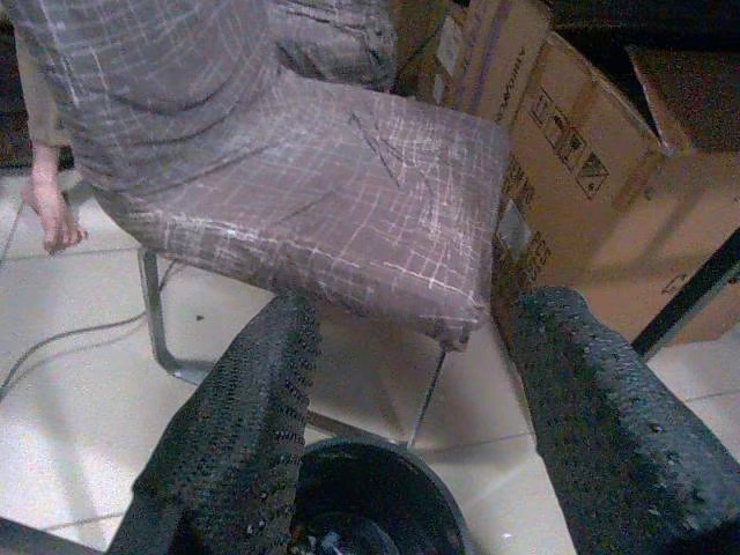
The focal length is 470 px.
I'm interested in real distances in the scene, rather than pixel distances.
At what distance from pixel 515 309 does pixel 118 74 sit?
0.520m

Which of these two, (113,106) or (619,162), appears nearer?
(113,106)

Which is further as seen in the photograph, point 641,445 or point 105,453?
point 105,453

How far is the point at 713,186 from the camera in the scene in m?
0.604

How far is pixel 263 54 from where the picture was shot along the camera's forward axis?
2.332 feet

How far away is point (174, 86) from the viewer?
55.2 centimetres

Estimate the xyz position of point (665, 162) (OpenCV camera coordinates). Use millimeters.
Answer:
(354, -140, 563)

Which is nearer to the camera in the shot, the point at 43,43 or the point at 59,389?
the point at 43,43

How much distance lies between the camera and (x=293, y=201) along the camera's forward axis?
22.20 inches

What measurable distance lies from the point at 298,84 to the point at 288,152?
178 millimetres

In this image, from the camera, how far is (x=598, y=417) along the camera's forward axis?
67 millimetres

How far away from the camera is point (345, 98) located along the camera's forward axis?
2.398ft

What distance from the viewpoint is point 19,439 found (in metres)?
0.744

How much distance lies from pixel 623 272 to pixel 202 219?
2.043 ft

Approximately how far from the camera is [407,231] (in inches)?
21.61

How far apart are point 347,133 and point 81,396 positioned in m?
0.629

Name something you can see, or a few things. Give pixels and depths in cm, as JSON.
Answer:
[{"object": "cardboard box", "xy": [554, 128], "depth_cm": 75.5}]

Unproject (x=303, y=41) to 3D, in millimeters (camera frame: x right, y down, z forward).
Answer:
(-125, -424, 833)
